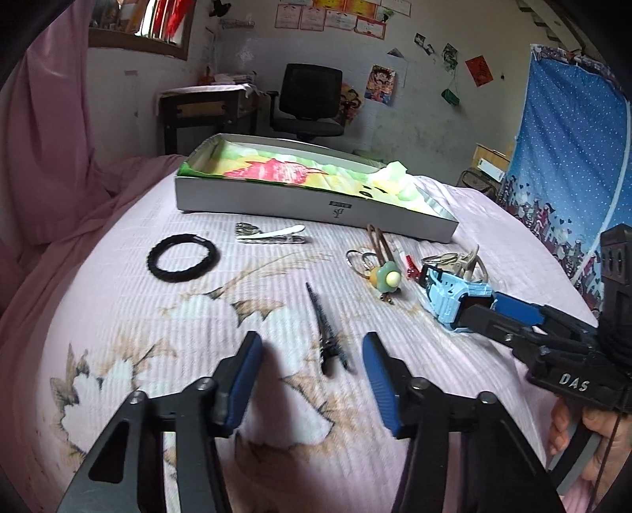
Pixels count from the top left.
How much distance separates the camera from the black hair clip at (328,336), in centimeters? 12.9cm
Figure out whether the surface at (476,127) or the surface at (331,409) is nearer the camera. the surface at (331,409)
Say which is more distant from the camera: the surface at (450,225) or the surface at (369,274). the surface at (450,225)
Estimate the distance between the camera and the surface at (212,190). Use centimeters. 20.1cm
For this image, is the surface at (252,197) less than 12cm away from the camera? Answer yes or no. no
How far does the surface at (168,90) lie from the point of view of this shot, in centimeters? 66.7cm
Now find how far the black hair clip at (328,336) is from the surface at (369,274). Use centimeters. 8.3cm
